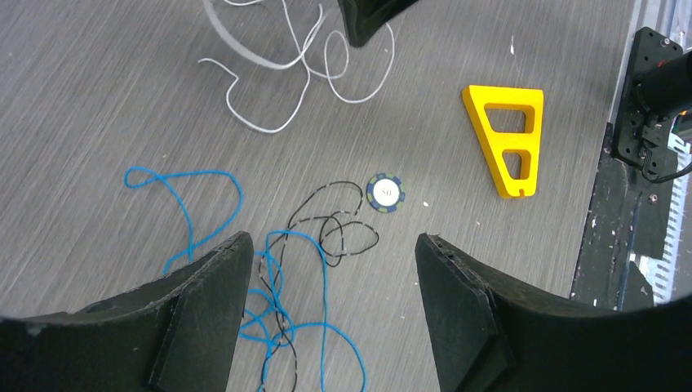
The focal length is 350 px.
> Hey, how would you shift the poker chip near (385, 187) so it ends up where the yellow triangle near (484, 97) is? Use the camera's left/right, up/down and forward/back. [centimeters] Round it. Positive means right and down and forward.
[11, -10, 3]
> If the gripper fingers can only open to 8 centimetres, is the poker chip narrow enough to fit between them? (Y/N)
Y.
